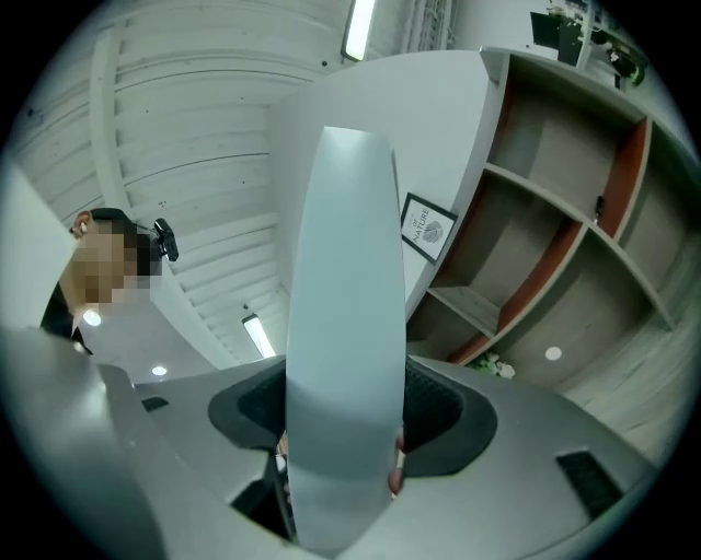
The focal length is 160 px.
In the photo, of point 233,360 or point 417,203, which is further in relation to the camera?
point 233,360

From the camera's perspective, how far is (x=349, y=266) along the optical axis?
88mm

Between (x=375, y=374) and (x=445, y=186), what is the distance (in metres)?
0.514

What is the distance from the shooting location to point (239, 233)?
1.443 metres

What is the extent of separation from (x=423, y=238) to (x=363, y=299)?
0.463 m

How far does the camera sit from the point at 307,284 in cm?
8.3

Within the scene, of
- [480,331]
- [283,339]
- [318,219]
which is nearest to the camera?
[318,219]

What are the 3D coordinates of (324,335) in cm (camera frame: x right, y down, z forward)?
(-1.3, 2.8, 7.7)

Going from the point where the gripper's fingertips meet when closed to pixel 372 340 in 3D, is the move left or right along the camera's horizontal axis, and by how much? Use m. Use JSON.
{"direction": "right", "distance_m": 0.018}

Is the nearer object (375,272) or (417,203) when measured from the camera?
(375,272)

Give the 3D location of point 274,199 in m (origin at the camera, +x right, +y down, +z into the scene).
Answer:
(-0.717, -0.732, 1.388)

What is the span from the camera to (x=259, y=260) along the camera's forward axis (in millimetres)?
1765

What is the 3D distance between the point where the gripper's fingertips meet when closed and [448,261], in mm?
482

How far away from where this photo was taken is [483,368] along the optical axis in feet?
1.228

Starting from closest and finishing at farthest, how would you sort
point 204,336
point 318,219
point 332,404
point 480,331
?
point 332,404
point 318,219
point 480,331
point 204,336

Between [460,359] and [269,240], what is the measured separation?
1.911 metres

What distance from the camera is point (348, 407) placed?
67 millimetres

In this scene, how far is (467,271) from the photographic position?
0.434 metres

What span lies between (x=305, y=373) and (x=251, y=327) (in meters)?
2.064

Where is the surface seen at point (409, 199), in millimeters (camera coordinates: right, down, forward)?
(186, -250, 485)

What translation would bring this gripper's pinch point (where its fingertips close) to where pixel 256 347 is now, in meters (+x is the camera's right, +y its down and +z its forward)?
(-1.253, 0.884, 1.845)

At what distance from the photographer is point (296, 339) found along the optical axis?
75 millimetres

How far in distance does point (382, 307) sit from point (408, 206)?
510mm

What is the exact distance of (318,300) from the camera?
3.20 inches

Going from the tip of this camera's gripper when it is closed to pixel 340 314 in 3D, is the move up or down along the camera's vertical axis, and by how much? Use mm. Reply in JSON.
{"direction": "up", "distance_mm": 35}

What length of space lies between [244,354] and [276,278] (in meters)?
1.569
